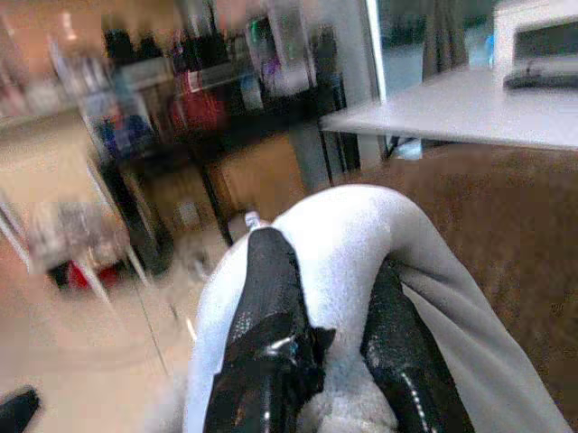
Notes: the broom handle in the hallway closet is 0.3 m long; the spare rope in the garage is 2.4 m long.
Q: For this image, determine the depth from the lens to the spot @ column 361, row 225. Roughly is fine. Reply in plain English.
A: It's roughly 8 cm from the lens.
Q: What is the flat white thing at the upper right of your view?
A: It is a white tabletop.
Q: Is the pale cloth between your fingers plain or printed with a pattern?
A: The pale cloth looks plain, with no printed pattern.
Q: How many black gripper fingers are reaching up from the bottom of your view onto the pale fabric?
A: Two.
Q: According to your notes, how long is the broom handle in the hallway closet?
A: The broom handle in the hallway closet is 0.3 m long.
